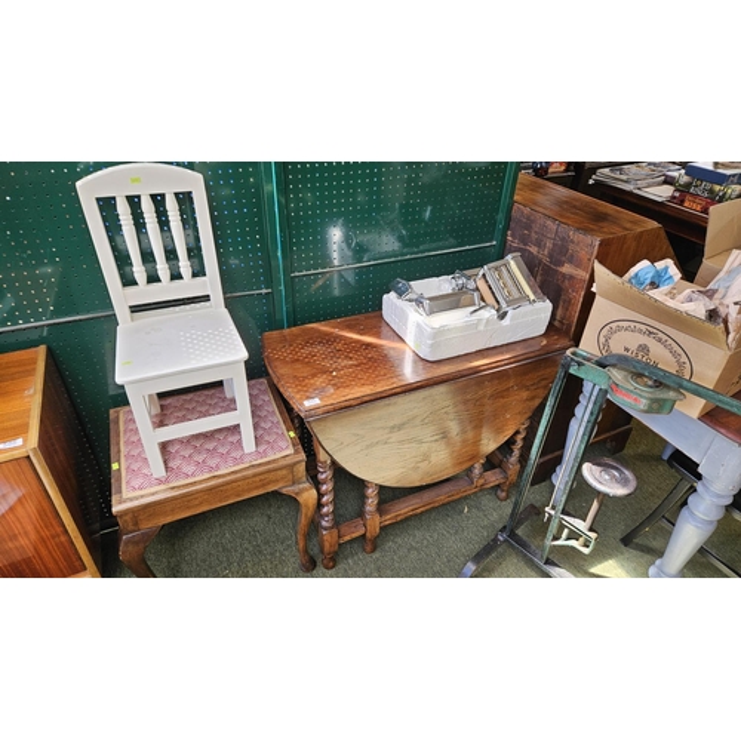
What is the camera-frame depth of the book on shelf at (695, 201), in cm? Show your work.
Edges: (673, 191), (716, 204)
Actual size across the view ≈ 28.4 cm
Size in the image = √((716 - 673)² + (204 - 191)²) = 45 px
Focal length ≈ 510 px
Depth = focal length × actual size / size in the image = 510 × 28.4 / 45 = 321.9 cm
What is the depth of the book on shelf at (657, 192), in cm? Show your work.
Edges: (635, 192), (673, 186)
Actual size across the view ≈ 25.4 cm
Size in the image = √((673 - 635)² + (192 - 186)²) = 38 px
Depth = focal length × actual size / size in the image = 510 × 25.4 / 38 = 340.9 cm
